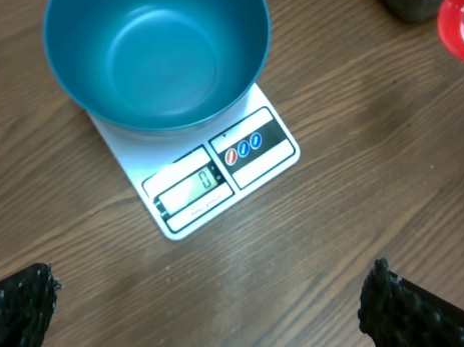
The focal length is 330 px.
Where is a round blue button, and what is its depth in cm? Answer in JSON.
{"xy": [256, 138], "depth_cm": 31.2}
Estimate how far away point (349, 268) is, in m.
0.31
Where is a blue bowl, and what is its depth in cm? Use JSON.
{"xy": [157, 48], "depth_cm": 30.2}
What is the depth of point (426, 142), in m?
0.34
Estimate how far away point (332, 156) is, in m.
0.33
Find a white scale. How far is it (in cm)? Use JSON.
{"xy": [193, 171], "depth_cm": 30.1}
